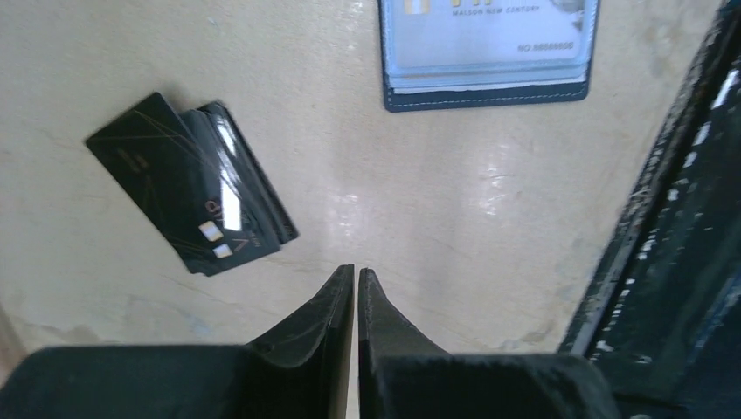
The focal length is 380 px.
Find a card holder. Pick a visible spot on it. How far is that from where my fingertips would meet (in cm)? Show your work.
Where the fingertips would meet: pixel (356, 274), depth ≈ 14.8 cm
Card holder: pixel (533, 70), depth ≈ 17.8 cm
Ahead = object depth - fingertip depth = 17.8 - 14.8 = 3.0 cm
Right of the fingertips ≈ 8.3 cm
Down from the fingertips ≈ -9.2 cm
Total distance = √(ahead² + right² + down²) = √(3.0² + 8.3² + (-9.2)²) = 12.7 cm
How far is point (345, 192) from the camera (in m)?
0.22
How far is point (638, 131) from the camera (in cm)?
19.9
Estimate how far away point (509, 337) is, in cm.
25.5
